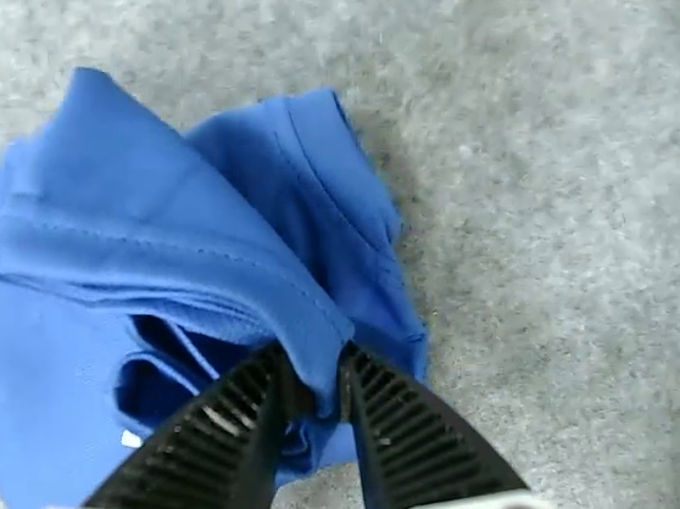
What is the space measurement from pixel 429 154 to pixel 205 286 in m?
0.118

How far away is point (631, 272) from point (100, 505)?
0.202 metres

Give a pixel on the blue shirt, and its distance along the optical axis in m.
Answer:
(150,218), 0.124 m

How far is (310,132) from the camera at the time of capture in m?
0.176

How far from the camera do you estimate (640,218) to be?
0.213 meters

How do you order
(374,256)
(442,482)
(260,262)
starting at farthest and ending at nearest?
1. (374,256)
2. (260,262)
3. (442,482)

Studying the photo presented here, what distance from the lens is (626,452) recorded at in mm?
222

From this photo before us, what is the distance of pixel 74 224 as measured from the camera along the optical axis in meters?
0.122

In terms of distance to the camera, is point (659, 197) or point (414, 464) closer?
point (414, 464)

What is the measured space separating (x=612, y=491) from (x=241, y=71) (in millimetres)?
219

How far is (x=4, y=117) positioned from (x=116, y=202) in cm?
11.6

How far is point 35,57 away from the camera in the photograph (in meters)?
0.203

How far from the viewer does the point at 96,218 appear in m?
0.123

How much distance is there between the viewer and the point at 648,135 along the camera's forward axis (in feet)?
0.693

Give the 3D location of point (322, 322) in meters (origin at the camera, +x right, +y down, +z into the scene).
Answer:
(-0.004, 0.016, 0.128)

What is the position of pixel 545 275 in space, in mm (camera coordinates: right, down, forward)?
(79, 8, 215)

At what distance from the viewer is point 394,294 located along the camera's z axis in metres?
0.180
